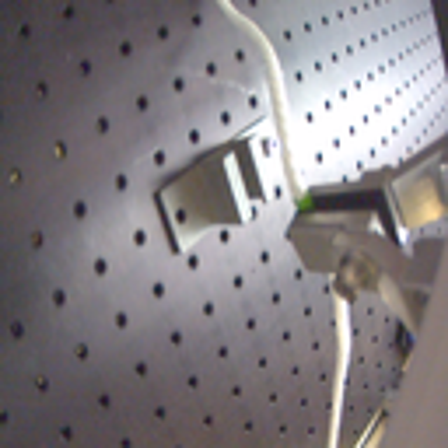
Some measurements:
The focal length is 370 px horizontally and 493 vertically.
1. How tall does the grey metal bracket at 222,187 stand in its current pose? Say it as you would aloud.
Thirty millimetres.
